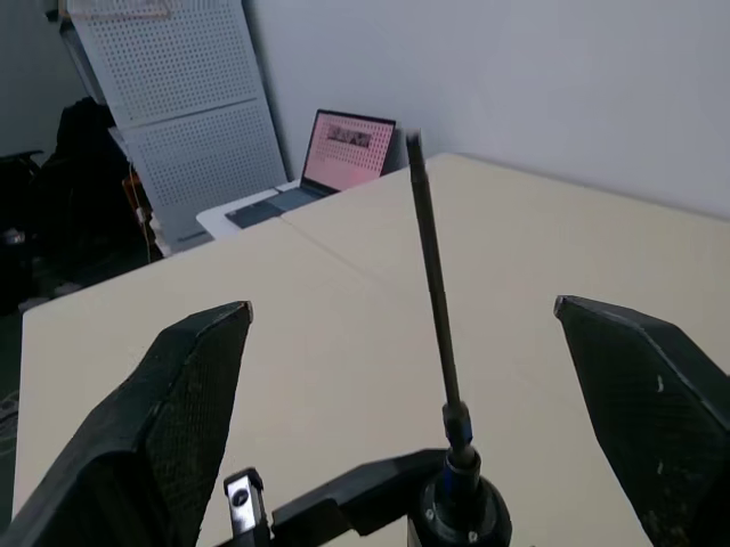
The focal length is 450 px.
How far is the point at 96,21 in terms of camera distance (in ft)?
3.683

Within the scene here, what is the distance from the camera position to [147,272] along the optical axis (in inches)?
25.19

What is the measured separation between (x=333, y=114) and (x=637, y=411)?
111.3cm

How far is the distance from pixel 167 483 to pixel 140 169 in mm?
1440

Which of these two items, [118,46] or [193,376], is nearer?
[193,376]

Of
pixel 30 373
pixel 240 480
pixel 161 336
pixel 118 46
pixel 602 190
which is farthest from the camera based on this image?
pixel 118 46

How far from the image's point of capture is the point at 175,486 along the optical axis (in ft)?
0.213

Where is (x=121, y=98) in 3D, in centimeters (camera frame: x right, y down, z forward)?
(-64.6, -49.0, 121.9)

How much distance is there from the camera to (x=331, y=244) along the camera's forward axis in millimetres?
632

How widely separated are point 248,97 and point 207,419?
1.461 metres

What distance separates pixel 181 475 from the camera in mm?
67

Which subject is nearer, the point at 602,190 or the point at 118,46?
the point at 602,190

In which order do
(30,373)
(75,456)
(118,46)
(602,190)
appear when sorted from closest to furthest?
(75,456)
(30,373)
(602,190)
(118,46)

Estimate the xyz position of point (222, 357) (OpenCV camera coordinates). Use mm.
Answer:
(-25, 15, 84)

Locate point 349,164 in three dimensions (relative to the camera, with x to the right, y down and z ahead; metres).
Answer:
(-0.016, -0.260, 1.045)

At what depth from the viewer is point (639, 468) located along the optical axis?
74 mm

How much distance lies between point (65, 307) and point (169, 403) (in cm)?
63.7

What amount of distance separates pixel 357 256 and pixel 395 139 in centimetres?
45.5

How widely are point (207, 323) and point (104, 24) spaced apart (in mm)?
1385

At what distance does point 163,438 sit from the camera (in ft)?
0.202

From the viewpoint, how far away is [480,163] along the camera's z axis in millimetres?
808

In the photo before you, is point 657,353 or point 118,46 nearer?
point 657,353

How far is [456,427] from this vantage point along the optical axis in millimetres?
110
